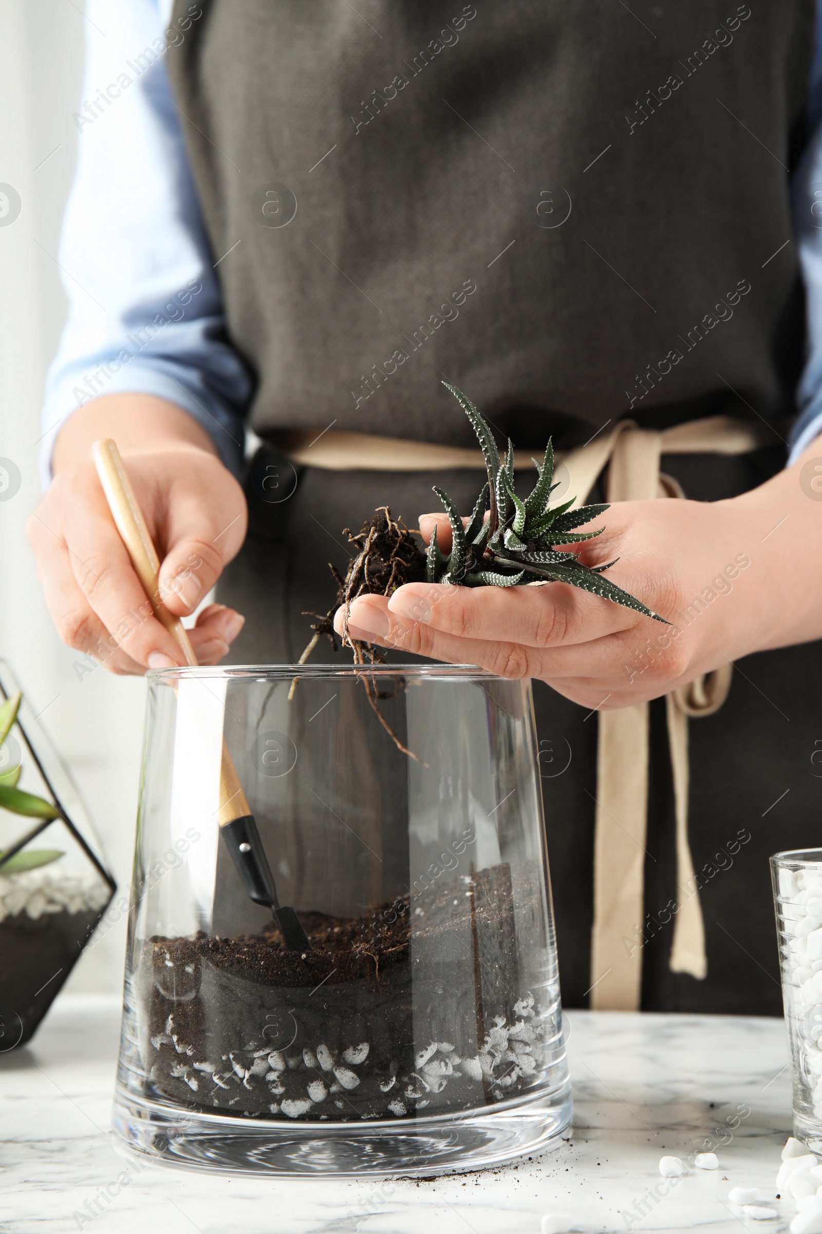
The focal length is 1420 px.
**Question:** Along the viewing direction, how far away is the glass terrarium container located at (340, 924)? Tell me briefly.
**Answer:** 50.9 centimeters or so.

**Question:** how wide is the glass terrarium container located at (340, 924), more than 8.7 centimeters?
**Answer:** Yes.

**Question:** How much distance separates the camera from the mini garden trowel located at (228, 779)? Tell me briefly.
**Answer:** Roughly 52.2 centimeters.

**Question:** How far are the mini garden trowel located at (228, 779) and the glass terrarium container located at (340, 924) from each other? Tell me briefly.
**Answer:** Close to 6.7 centimeters.

